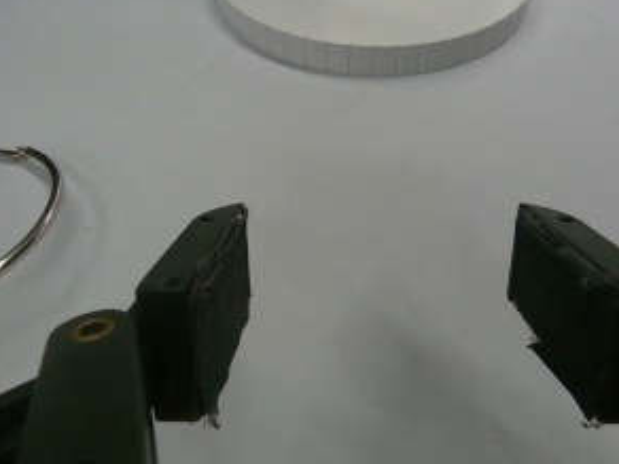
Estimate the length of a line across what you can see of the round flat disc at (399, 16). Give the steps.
True size ≈ 14.9 cm
Edge pixels: (221, 16), (524, 16)
Apparent size = 524 - 221 = 303 px
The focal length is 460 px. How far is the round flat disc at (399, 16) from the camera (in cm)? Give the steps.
Depth = focal length * true size / apparent size = 460 * 14.9 / 303 = 22.6 cm
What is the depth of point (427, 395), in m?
0.128
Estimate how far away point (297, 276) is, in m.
0.149
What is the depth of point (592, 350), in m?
0.071
